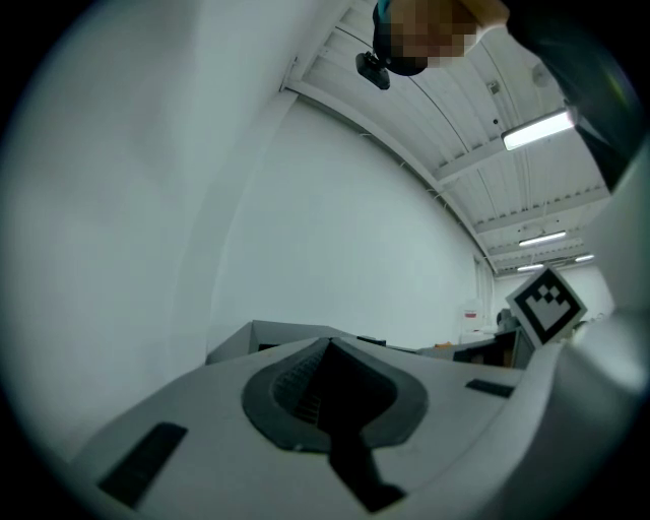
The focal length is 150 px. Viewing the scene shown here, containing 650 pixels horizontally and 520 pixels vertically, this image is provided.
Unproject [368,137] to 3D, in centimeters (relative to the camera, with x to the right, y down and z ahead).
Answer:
(42.5, -122.6, 127.1)

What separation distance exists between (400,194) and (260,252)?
134.0cm

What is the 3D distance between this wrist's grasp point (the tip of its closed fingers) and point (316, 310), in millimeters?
679

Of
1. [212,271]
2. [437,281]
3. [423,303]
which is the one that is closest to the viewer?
[212,271]

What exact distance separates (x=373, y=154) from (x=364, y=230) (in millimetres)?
842

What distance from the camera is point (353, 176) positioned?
3.436ft

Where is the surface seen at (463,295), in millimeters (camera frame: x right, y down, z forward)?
(2039, 526, 1789)

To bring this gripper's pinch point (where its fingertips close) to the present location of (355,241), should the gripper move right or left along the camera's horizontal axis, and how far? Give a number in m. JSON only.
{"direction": "right", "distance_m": 0.182}

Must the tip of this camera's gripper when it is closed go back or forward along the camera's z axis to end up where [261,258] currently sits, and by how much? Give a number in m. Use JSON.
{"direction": "forward", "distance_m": 0.556}

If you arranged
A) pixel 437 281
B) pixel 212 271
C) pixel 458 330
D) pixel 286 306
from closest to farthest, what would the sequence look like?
1. pixel 212 271
2. pixel 286 306
3. pixel 437 281
4. pixel 458 330

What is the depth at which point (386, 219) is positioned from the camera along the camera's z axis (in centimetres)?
113.4

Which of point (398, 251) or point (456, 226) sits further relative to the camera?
point (456, 226)

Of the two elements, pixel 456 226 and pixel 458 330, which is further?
pixel 456 226

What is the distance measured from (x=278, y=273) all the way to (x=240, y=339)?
13.43 inches

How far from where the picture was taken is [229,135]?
510mm

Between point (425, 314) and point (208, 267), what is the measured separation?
1602 mm

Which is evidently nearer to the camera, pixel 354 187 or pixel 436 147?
pixel 354 187

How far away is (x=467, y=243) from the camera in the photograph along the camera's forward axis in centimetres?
224.2

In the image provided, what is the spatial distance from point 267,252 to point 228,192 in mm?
332

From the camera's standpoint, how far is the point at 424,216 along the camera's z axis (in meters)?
1.476

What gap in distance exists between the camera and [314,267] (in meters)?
0.786

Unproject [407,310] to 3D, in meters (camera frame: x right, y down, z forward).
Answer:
(0.647, 0.401, 1.094)

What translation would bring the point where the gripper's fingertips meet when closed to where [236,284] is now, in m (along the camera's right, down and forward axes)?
(-0.391, 0.055, 0.487)

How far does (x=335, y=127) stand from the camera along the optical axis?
1.077 m

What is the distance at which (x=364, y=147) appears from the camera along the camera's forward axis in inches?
47.00

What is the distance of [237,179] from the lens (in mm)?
621

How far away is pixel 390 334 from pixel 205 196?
133.0 cm
